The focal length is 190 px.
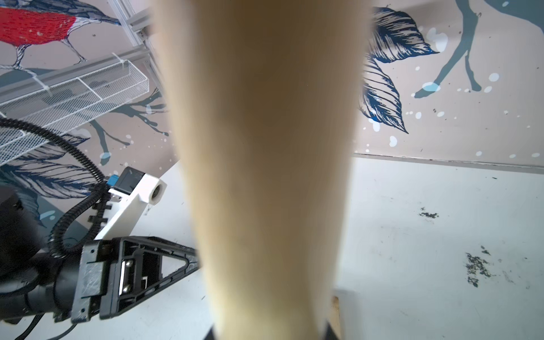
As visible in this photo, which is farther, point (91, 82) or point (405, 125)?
point (91, 82)

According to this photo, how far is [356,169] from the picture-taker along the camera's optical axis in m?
0.481

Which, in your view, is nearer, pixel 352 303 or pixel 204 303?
pixel 352 303

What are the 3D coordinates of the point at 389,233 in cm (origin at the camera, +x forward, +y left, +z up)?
(34.8, -21.7, -11.2)

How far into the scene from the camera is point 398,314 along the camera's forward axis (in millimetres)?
265

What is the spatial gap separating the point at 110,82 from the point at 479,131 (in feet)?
3.112

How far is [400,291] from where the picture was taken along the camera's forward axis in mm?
284

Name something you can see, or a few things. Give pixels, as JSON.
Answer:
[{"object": "pale wooden handle", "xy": [264, 146]}]

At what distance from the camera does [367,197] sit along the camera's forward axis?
41.5cm

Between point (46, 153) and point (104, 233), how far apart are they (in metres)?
0.515

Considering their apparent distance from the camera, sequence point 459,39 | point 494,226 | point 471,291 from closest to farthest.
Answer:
point 471,291 → point 494,226 → point 459,39

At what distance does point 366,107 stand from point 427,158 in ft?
0.625

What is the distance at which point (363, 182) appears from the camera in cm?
44.4

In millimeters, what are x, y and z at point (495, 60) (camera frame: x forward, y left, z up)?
(331, -391, 174)

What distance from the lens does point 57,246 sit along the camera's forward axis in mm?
182

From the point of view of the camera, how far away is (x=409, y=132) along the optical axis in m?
0.460

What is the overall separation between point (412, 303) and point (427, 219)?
0.149 m

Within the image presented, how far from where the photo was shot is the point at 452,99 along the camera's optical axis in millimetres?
389
